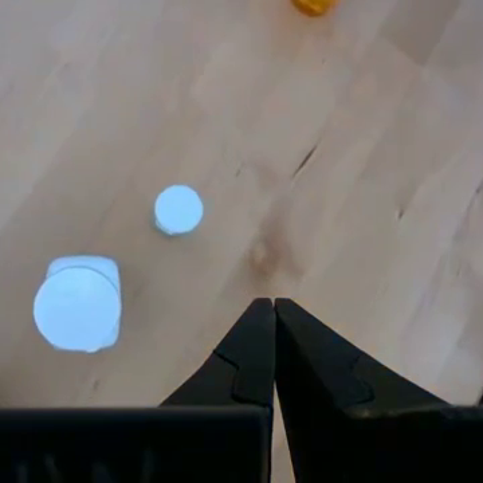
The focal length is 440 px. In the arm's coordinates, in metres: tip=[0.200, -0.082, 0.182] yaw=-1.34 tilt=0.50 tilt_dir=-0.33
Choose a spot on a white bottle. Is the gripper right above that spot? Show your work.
White bottle: at (78, 299)
Where the gripper would land: (165, 291)
Offset right in the image ~ -0.052 m
Offset up in the image ~ -0.001 m
Image right, in the arm's axes = (cos(yaw), sin(yaw)) = (cos(-1.34), sin(-1.34)) = (0.229, -0.973)
Image up, in the arm's axes = (-sin(yaw), cos(yaw)) = (0.973, 0.229)
Move = offset right * image right + offset up * image up = -0.052 * (0.229, -0.973) + (-0.001) * (0.973, 0.229) = (-0.013, 0.050) m
Goal = tip + move = (0.200, -0.082) + (-0.013, 0.050) = (0.187, -0.032) m
Distance to move = sqrt((-0.013)**2 + 0.050**2) = 0.052 m
Lined up (within 0.02 m)? 0.052 >= 0.02, so no
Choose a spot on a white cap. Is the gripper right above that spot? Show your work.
White cap: at (179, 207)
Where the gripper would land: (165, 291)
Offset right in the image ~ -0.001 m
Offset up in the image ~ 0.048 m
Image right, in the arm's axes = (cos(yaw), sin(yaw)) = (cos(-1.34), sin(-1.34)) = (0.229, -0.973)
Image up, in the arm's axes = (-sin(yaw), cos(yaw)) = (0.973, 0.229)
Move = offset right * image right + offset up * image up = -0.001 * (0.229, -0.973) + 0.048 * (0.973, 0.229) = (0.046, 0.012) m
Goal = tip + move = (0.200, -0.082) + (0.046, 0.012) = (0.246, -0.070) m
Distance to move = sqrt(0.046**2 + 0.012**2) = 0.048 m
Lined up (within 0.02 m)? 0.048 >= 0.02, so no
